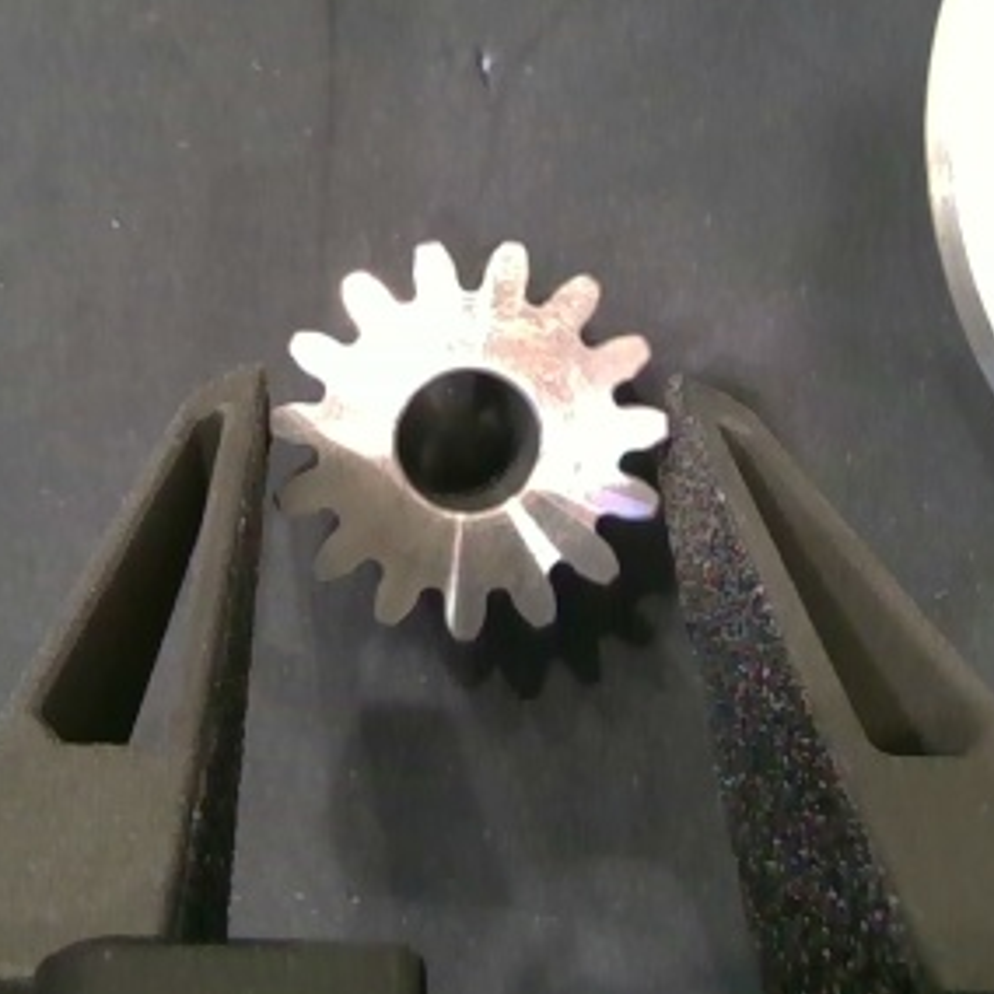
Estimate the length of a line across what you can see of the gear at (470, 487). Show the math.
Actual span ≈ 3.7 cm
Edges: (470, 292), (470, 635)
Span in the image = 635 - 292 = 343 px
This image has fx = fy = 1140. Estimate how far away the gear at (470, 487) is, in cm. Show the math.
Depth = focal length · actual span / span in the image = 1140 · 3.7 / 343 = 12.3 cm
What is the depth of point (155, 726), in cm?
10.7
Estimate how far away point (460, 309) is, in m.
0.125
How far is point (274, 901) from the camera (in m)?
0.147
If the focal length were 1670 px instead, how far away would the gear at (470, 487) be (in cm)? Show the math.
Depth = focal length · actual span / span in the image = 1670 · 3.7 / 343 = 18.0 cm
